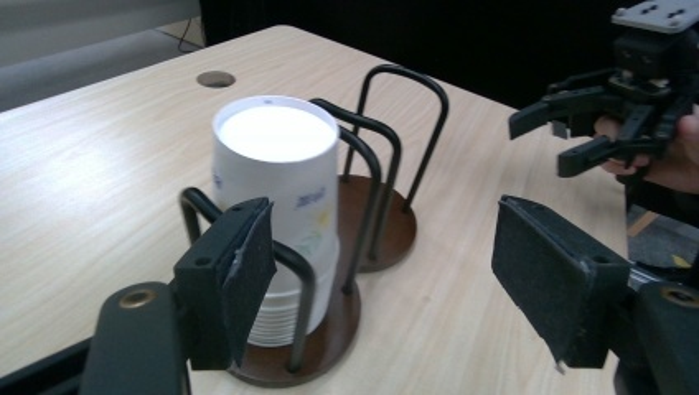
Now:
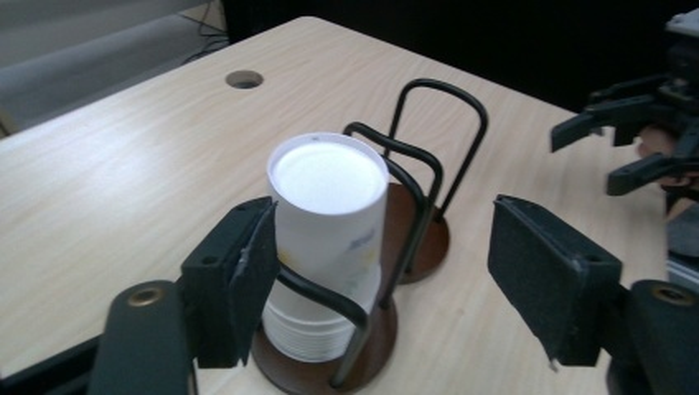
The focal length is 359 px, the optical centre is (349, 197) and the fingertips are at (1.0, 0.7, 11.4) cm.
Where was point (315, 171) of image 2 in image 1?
[265, 128]
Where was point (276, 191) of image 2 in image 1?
[221, 143]
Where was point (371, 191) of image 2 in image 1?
[321, 145]
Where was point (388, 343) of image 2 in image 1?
[350, 328]
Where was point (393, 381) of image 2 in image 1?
[354, 366]
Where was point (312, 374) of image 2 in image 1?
[266, 358]
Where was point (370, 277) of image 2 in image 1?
[325, 246]
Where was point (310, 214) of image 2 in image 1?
[254, 162]
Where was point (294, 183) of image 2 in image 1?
[241, 137]
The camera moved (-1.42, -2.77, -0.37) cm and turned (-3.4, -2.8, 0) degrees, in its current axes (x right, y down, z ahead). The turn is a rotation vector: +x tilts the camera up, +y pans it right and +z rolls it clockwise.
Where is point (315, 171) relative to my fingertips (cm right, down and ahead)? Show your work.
Match in image 1: (265, 128)
Lens distortion: small
Corrected for the turn = (265, 128) rotated by (3.4, 2.8, 0) degrees = (282, 106)
Disparity in y = 106 − 171 = -65 px
Pixels from centre = 106 − 197 = -91 px
Depth = (focal length × move down − pixels from centre × move ahead) ÷ disparity = (359 × (-2.77) − (-91) × (-0.37)) ÷ (-65) = (-994.43 − 33.67) ÷ (-65) = -1028.1 ÷ (-65) = 15.8 cm
Right of the camera = (x − centre x) × depth ÷ focal length = (315 − 349) × 15.8 ÷ 359 = -1.5 cm
Down from the camera = (y − centre y) × depth ÷ focal length = (171 − 197) × 15.8 ÷ 359 = -1.1 cm
Offset = (right, down, depth) − fingertips = (-1.5, -1.1, 15.8) − (1.0, 0.7, 11.4) = (-2.5, -1.8, 4.4) cm
If I closed now, would that point be between the fingertips? no
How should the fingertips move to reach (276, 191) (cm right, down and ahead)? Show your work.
Match in image 1: (221, 143)
Lens distortion: small
Corrected for the turn = (221, 143) rotated by (3.4, 2.8, 0) degrees = (239, 122)
Disparity in y = 122 − 191 = -69 px
Pixels from centre = 122 − 197 = -75 px
Depth = (focal length × move down − pixels from centre × move ahead) ÷ disparity = (359 × (-2.77) − (-75) × (-0.37)) ÷ (-69) = (-994.43 − 27.75) ÷ (-69) = -1022.18 ÷ (-69) = 14.8 cm
Right of the camera = (x − centre x) × depth ÷ focal length = (276 − 349) × 14.8 ÷ 359 = -3.0 cm
Down from the camera = (y − centre y) × depth ÷ focal length = (191 − 197) × 14.8 ÷ 359 = -0.2 cm
Offset = (right, down, depth) − fingertips = (-3.0, -0.2, 14.8) − (1.0, 0.7, 11.4) = (-4.0, -0.9, 3.4) cm
If I closed now, would that point be between the fingertips? no
